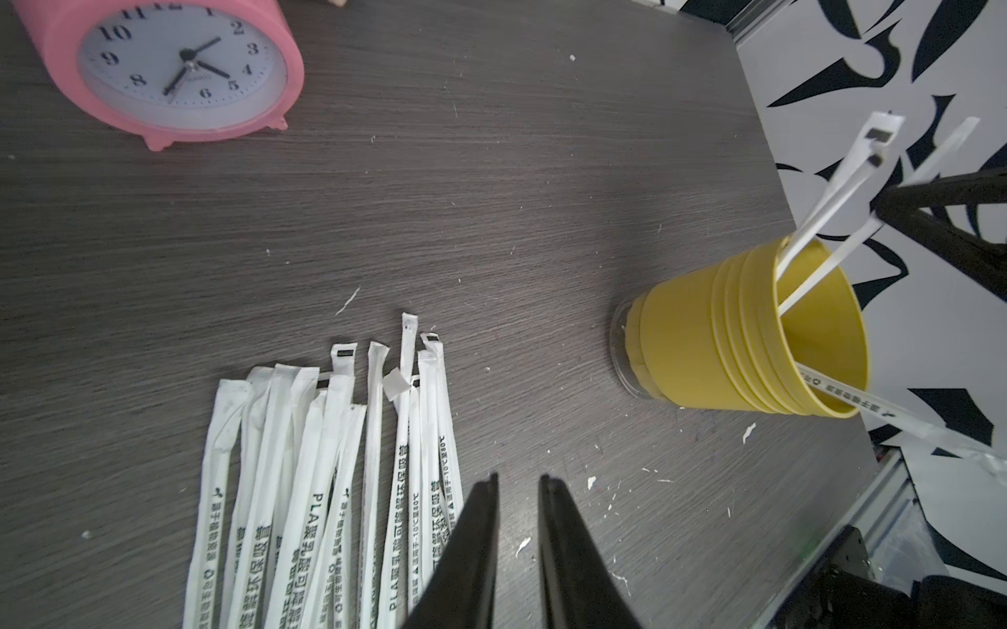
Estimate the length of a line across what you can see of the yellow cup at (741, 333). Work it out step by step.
Physical size: about 10.7 cm
Endpoints: (736, 409), (747, 251)
Apparent size = sqrt((747 - 736)^2 + (409 - 251)^2) = 158 px
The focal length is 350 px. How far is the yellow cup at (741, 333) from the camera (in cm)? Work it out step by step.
Distance from the camera = focal length * physical size / apparent size = 350 * 10.7 / 158 = 23.7 cm
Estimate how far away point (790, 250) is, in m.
0.224
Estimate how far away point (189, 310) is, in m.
0.202
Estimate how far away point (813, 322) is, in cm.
27.7
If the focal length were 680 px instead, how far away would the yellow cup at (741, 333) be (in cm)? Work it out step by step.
Distance from the camera = focal length * physical size / apparent size = 680 * 10.7 / 158 = 46.1 cm
